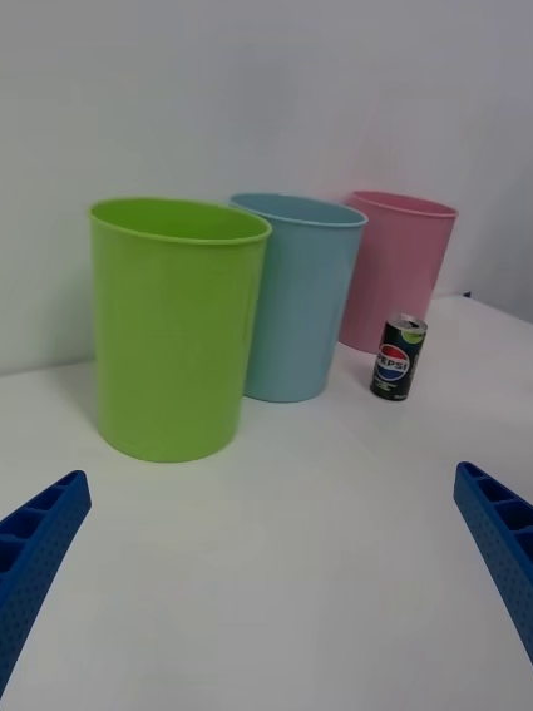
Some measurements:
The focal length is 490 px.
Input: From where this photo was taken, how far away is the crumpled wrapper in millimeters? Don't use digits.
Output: no crumpled wrapper in view
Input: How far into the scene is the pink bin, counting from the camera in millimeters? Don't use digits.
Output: six hundred fifty-nine millimetres
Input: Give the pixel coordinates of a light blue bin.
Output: <302, 294>
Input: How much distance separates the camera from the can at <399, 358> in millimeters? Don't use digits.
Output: five hundred seventy-nine millimetres
